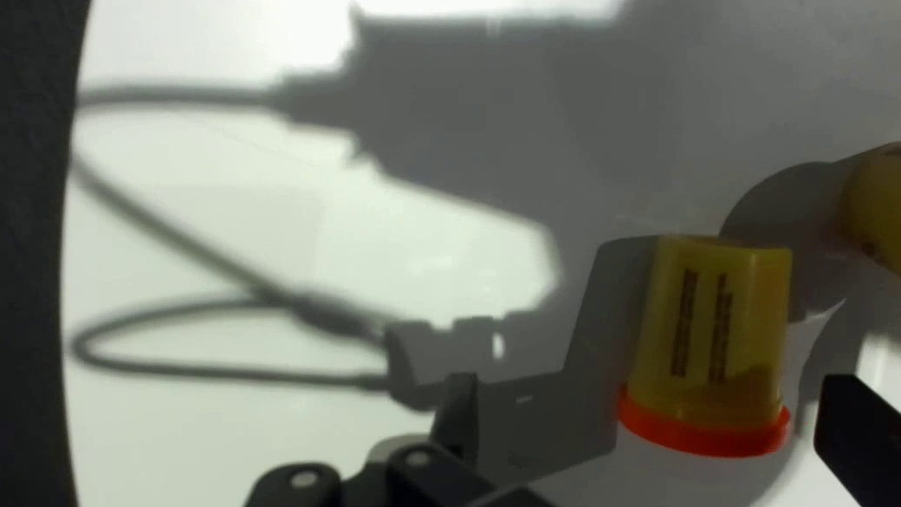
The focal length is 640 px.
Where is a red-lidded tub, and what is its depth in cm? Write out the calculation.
Pixel: (709, 329)
Endpoints: (697, 453), (730, 242)
Size in the image = √((730 - 697)² + (453 - 242)²) = 214 px
Real size ≈ 5.8 cm
Distance = focal length · real size / size in the image = 640 · 5.8 / 214 = 17.3 cm
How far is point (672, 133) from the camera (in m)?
0.191
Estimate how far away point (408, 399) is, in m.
0.214
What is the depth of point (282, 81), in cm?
17.8
